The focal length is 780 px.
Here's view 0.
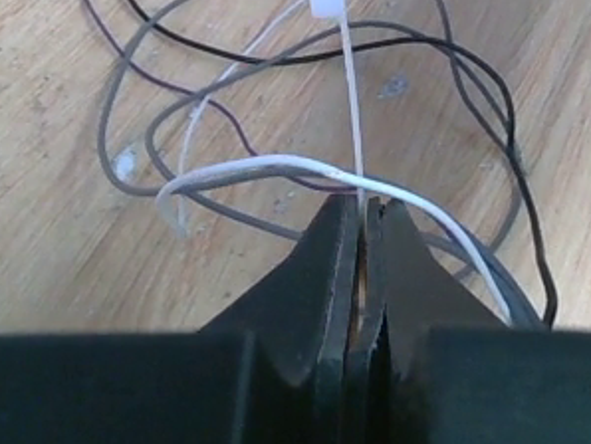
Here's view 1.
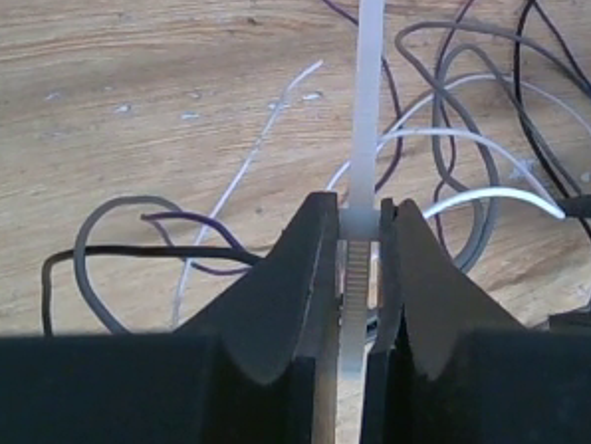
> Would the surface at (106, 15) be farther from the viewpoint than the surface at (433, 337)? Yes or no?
Yes.
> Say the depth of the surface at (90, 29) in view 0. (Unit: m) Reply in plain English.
The depth of the surface at (90, 29) in view 0 is 0.335m.
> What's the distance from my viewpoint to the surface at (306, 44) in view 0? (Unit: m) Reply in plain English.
The surface at (306, 44) in view 0 lies at roughly 0.336m from the camera.
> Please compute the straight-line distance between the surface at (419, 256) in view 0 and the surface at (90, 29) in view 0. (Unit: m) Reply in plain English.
The Euclidean distance from the surface at (419, 256) in view 0 to the surface at (90, 29) in view 0 measures 0.265m.
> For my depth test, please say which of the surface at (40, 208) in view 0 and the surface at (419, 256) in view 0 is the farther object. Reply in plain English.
Of the surface at (40, 208) in view 0 and the surface at (419, 256) in view 0, the more distant from the viewpoint is the surface at (40, 208) in view 0.
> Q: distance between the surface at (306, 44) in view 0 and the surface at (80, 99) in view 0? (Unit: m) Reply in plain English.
In the real scene, the surface at (306, 44) in view 0 and the surface at (80, 99) in view 0 are separated by 0.097m, point to point.
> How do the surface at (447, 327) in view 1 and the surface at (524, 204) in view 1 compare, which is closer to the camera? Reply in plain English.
Looking at the surface at (447, 327) in view 1 and the surface at (524, 204) in view 1, what sits nearer the lens is the surface at (447, 327) in view 1.
